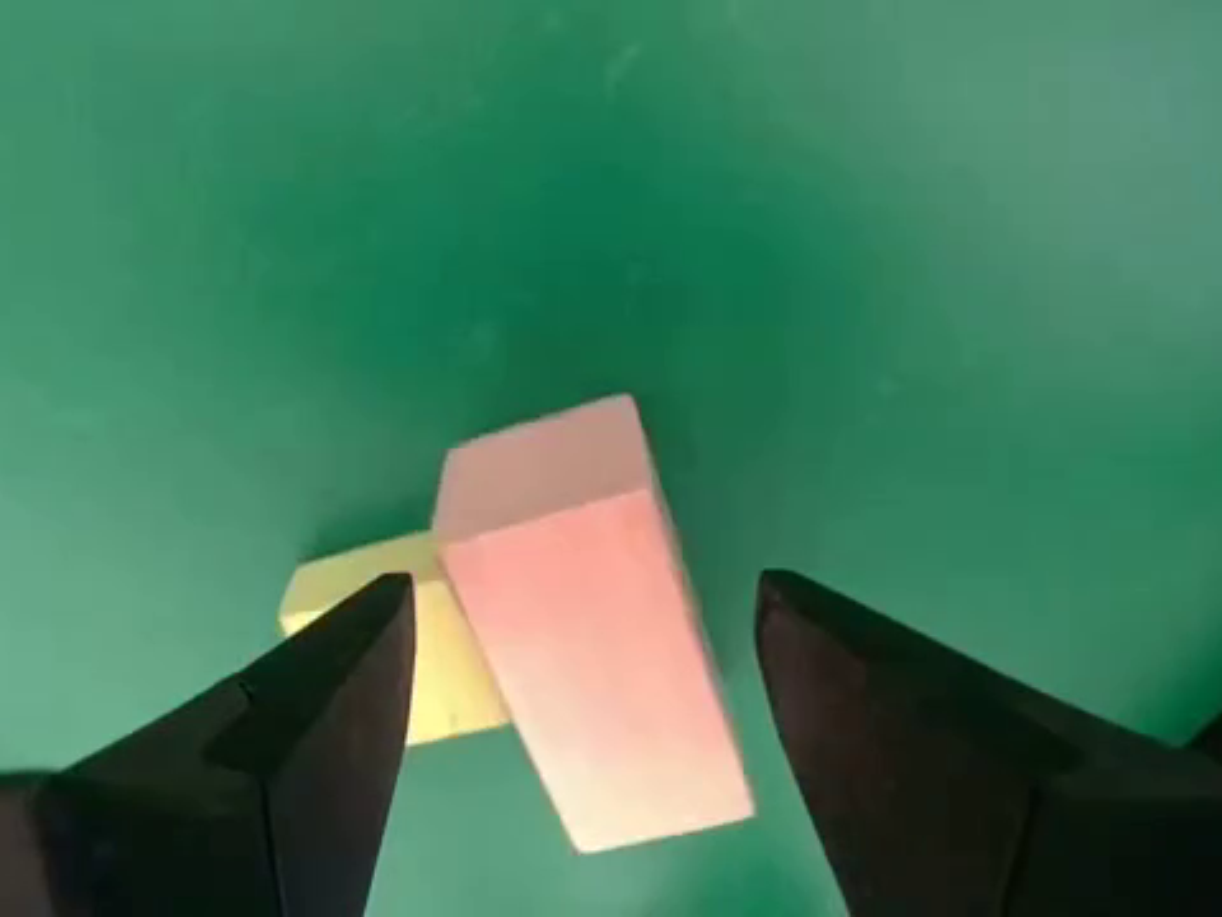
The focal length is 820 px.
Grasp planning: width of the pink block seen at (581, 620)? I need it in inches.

1.1 inches

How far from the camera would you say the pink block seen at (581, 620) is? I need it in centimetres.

10.5 centimetres

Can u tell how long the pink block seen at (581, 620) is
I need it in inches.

2.6 inches

